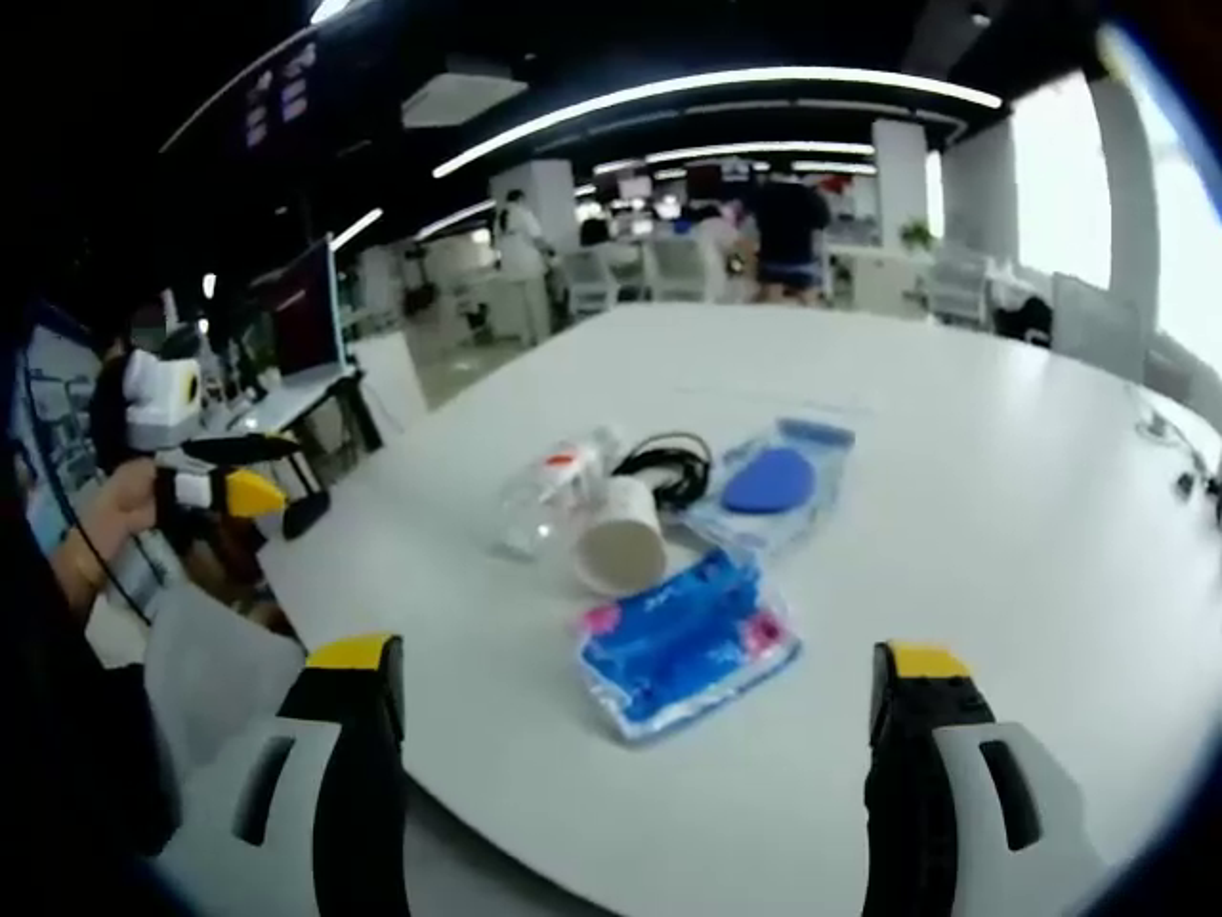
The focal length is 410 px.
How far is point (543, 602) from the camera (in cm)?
30.6
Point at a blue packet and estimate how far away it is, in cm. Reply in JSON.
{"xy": [694, 640], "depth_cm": 23.8}
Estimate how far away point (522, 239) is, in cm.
317.5
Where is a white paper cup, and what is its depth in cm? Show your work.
Position in the image: (617, 549)
Endpoints: (575, 546), (659, 528)
Span in the image = √((659 - 575)² + (546 - 528)²) = 86 px
Actual span ≈ 6.1 cm
Distance = focal length · actual span / span in the image = 410 · 6.1 / 86 = 29.1 cm
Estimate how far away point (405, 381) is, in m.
1.90
